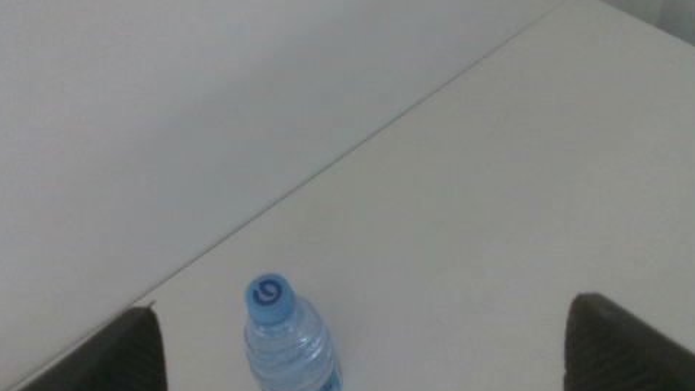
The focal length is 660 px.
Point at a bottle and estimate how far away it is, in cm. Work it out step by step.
Location: (290, 345)
Edges: (249, 360), (329, 333)
Apparent size = √((329 − 249)² + (360 − 333)²) = 84 px
True size ≈ 6.2 cm
Distance from the camera = focal length × true size ÷ apparent size = 660 × 6.2 ÷ 84 = 48.7 cm
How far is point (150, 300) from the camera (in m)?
0.649
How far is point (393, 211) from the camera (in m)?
0.683
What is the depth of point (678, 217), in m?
0.622
